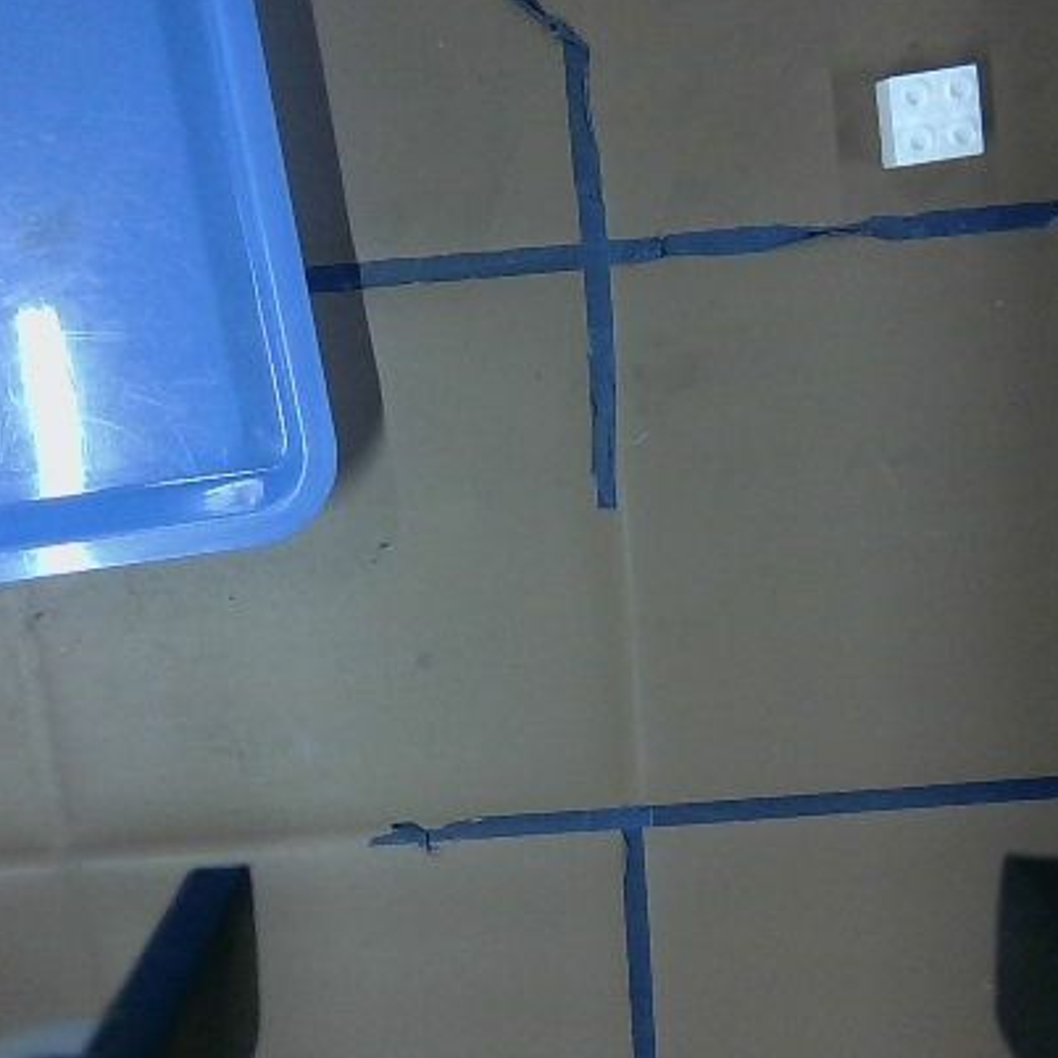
To be placed on the white block at x=930, y=106, does the blue tray at x=1, y=322 have to go down or up in the frame?
A: up
B: down
A
Is the blue tray at x=1, y=322 to the left or right of the white block at x=930, y=106 in the image?
A: left
B: right
A
Does the white block at x=930, y=106 measure narrower than 6 cm?
A: No
B: Yes
B
